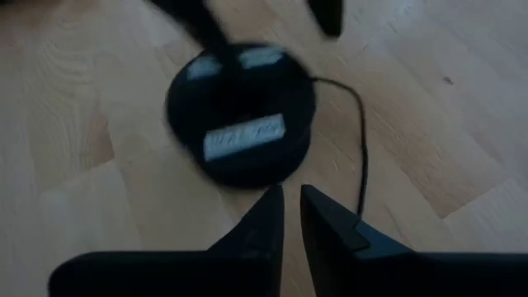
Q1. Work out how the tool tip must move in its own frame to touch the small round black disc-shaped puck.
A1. Roughly 0.9 inches left, 1.1 inches up and 0.8 inches forward.

